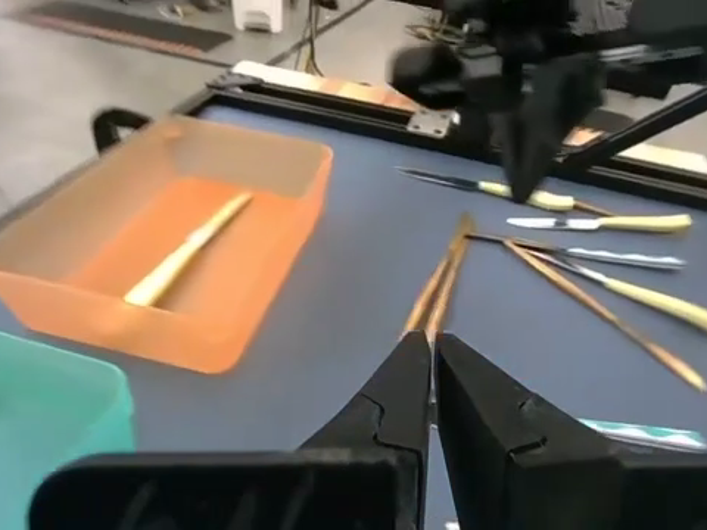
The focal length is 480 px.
Does the pale yellow handle @ (x=684, y=309) have to move left or right to be centred horizontally in the picture?
[1] right
[2] left
=> 2
In the photo, is the pale yellow handle @ (x=684, y=309) right or left of the orange bin @ (x=65, y=259)?
[1] left
[2] right
=> 2
Does moving the gripper forward 30 inches result in the fingertips stopping short of the pale yellow handle @ (x=684, y=309)?
[1] No
[2] Yes
=> 1
